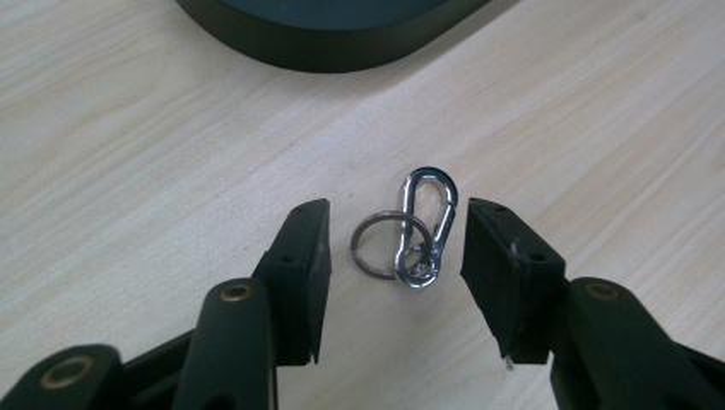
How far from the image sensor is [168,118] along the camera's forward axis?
0.143 meters

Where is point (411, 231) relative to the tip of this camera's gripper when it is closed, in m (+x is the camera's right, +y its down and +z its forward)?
(0.010, 0.003, 0.033)

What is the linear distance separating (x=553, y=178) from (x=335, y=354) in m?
0.117

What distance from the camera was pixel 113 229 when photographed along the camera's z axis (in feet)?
0.442

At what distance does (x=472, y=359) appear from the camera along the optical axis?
0.473ft

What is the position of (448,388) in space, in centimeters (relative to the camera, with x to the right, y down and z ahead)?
(3.3, 7.0, 14.1)

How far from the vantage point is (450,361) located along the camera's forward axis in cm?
14.3

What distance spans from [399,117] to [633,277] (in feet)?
0.401

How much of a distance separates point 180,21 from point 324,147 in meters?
0.078

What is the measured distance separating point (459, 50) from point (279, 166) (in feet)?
0.314

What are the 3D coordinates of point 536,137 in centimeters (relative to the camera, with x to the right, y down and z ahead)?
(7.7, -3.0, 16.4)

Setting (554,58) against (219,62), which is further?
(554,58)

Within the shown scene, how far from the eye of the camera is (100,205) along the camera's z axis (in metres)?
0.135

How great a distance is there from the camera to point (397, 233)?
14.9cm

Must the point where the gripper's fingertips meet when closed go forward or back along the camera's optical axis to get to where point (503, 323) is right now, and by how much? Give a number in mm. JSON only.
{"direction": "back", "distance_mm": 34}

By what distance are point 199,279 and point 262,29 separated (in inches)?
3.64

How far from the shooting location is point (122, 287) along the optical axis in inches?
5.19

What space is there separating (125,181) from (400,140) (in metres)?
0.108

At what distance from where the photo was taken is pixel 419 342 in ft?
0.468

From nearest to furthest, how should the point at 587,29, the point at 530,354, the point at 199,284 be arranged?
1. the point at 530,354
2. the point at 199,284
3. the point at 587,29

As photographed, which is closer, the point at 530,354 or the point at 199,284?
the point at 530,354

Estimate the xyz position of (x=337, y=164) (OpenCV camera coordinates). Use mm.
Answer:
(-10, -16, 150)

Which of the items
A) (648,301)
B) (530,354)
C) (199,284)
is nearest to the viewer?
(530,354)

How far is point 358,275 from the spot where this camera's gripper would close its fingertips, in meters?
0.038

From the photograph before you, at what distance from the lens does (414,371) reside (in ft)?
0.461

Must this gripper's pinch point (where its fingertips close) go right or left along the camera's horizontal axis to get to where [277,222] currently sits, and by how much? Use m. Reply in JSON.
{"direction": "left", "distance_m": 0.042}

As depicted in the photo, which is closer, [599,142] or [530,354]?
[530,354]
